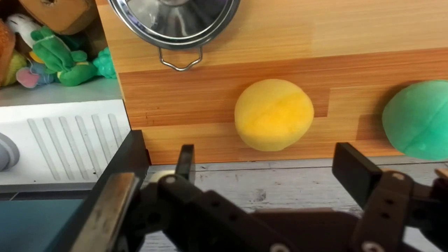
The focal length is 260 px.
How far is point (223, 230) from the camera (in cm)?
7.8
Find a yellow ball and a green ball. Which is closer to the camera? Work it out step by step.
Yellow ball: pixel (271, 106), depth ≈ 22.2 cm
Green ball: pixel (415, 109), depth ≈ 19.9 cm
Comparison: 19.9 < 22.2
Closer to the camera: green ball
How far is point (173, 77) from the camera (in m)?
0.24
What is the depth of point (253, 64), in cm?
22.7
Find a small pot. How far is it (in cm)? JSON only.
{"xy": [177, 25], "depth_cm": 19.7}
